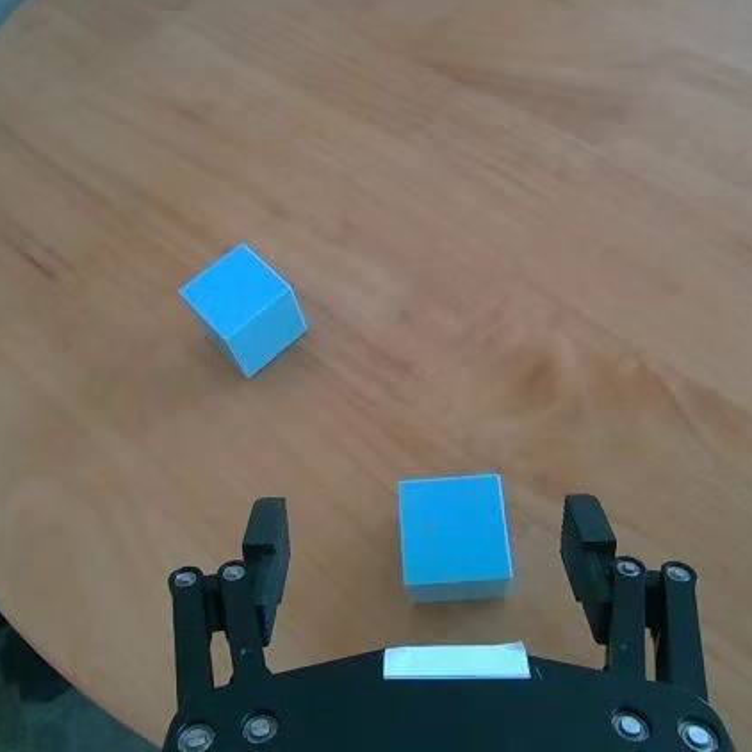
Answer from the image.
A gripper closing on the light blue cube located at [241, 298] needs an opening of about 0.03 metres.
